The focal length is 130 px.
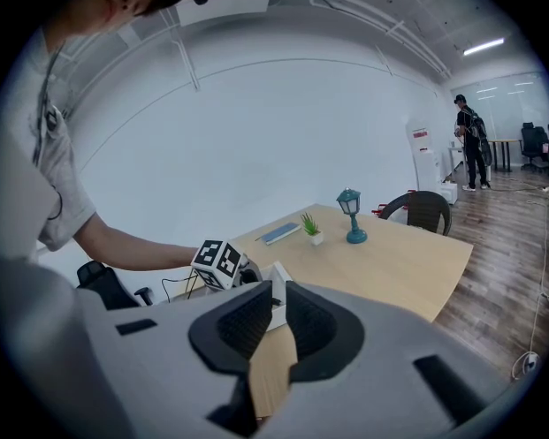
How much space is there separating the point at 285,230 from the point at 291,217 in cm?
23.6

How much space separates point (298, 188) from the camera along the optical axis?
1.04 meters

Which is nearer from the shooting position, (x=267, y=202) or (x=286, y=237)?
(x=286, y=237)

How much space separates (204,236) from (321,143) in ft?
4.03

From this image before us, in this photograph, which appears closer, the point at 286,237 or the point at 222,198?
the point at 286,237

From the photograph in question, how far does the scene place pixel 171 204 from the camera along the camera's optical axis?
0.89 metres

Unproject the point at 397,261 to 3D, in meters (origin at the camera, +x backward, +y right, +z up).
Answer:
(-0.267, 0.322, -0.114)

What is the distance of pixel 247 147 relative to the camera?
3.020 feet

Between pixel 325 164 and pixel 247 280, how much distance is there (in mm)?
1083

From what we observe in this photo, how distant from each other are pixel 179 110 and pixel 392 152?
2.24m

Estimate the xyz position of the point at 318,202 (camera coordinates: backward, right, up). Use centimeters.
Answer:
(-109.3, 37.6, 14.3)

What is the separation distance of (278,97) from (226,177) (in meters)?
0.82

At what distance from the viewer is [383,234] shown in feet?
1.28

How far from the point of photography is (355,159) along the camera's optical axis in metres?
1.10

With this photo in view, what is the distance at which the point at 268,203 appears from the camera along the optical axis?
1.01 meters

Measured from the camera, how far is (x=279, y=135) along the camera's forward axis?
945 mm

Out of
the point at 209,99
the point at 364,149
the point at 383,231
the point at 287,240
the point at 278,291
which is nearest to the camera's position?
the point at 278,291

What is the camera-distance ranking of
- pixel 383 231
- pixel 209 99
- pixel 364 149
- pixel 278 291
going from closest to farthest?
pixel 278 291 < pixel 383 231 < pixel 209 99 < pixel 364 149

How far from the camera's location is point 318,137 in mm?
999

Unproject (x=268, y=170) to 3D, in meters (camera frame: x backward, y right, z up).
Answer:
(-0.974, -0.048, 0.376)

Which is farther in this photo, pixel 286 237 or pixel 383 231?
pixel 286 237

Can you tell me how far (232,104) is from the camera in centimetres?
83.9

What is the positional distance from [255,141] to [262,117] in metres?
0.22
